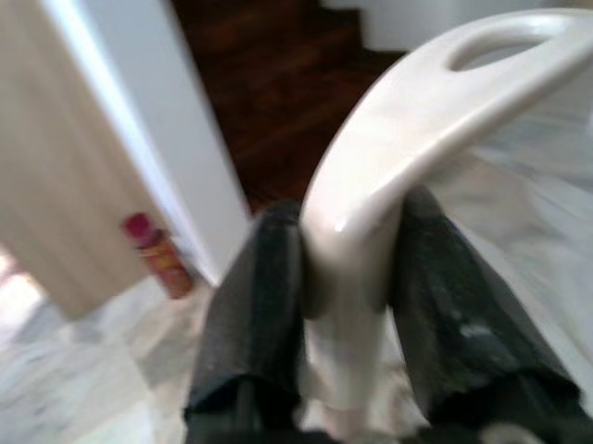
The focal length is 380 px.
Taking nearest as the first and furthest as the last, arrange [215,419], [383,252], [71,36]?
[383,252] → [215,419] → [71,36]

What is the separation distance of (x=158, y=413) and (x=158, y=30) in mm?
892

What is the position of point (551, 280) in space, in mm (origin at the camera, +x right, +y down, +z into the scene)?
(641, 163, 936)

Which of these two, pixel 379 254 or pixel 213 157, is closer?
pixel 379 254

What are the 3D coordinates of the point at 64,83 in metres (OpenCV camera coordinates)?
(-0.621, -0.355, 0.998)

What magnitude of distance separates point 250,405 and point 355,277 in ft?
0.15

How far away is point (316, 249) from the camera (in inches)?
2.85

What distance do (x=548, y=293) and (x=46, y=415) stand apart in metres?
1.32

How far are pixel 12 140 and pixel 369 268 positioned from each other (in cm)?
120.0

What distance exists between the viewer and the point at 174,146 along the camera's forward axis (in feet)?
2.79

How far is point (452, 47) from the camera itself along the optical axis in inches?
2.73

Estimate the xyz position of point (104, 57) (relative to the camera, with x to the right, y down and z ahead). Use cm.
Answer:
(-38.5, -31.7, 74.6)

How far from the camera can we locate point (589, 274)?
92.6 centimetres

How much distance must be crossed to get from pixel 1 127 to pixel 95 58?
380mm

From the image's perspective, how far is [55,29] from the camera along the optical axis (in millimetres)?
939

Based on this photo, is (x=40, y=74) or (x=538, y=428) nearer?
(x=538, y=428)

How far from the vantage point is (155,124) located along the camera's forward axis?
2.703 feet

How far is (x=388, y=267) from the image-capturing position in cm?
7.3

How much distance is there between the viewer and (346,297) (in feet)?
0.25

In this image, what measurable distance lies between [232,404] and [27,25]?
115.7 centimetres

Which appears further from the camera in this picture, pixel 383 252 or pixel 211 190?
pixel 211 190

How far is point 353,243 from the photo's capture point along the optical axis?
0.07 metres

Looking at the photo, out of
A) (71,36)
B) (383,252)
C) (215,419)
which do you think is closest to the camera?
(383,252)
